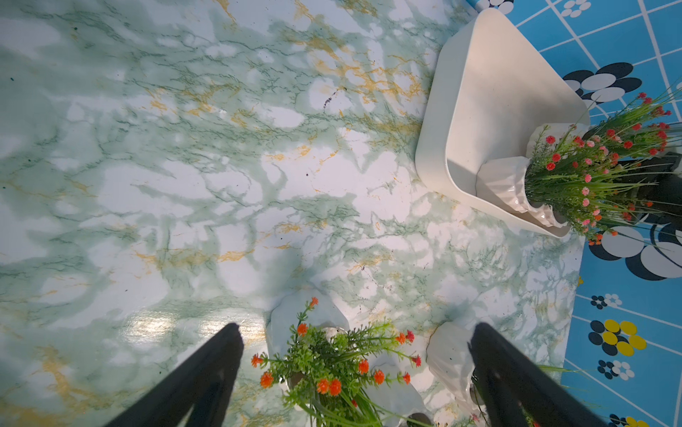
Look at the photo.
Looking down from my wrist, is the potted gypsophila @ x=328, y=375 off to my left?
yep
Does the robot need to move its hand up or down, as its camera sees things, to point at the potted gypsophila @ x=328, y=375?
down
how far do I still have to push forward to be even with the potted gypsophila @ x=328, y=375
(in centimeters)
3.6 cm
